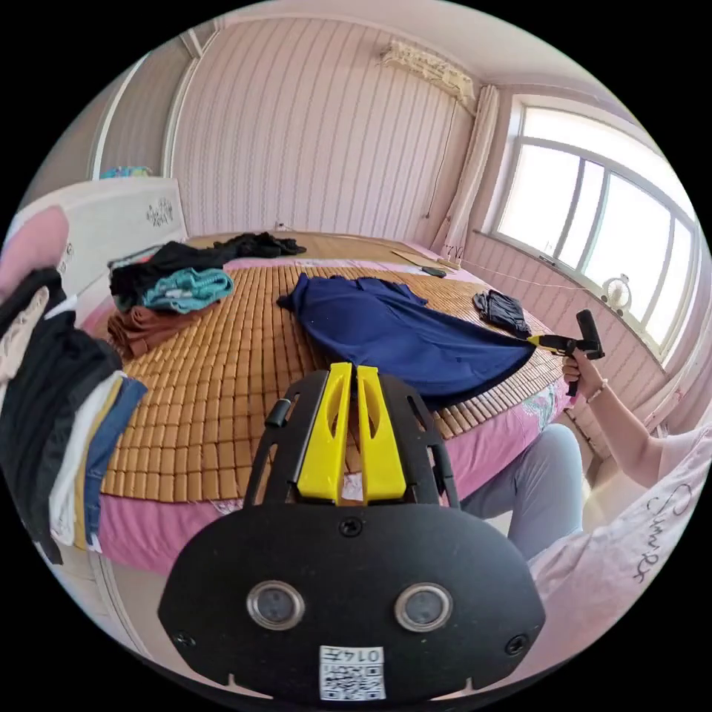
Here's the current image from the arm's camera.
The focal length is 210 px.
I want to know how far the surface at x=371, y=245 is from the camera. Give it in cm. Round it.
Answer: 174
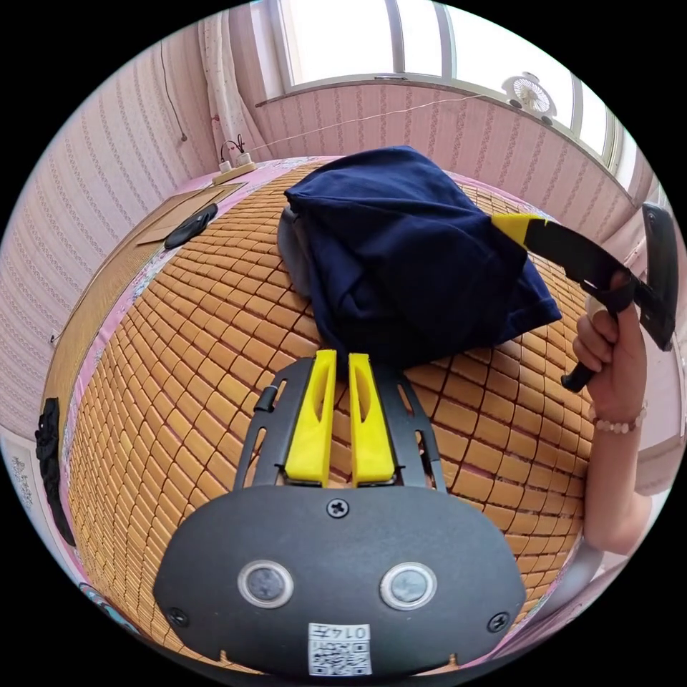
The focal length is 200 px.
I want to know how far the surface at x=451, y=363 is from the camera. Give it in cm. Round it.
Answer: 15
